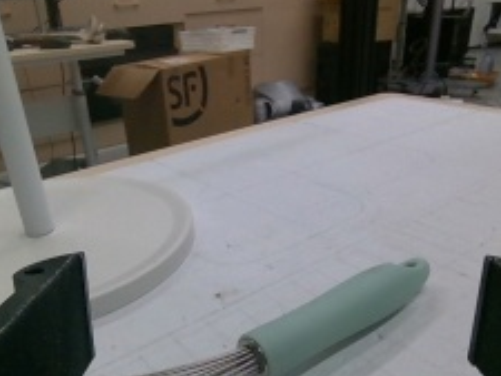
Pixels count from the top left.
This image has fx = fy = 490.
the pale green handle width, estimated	2 cm
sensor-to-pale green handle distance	23 cm
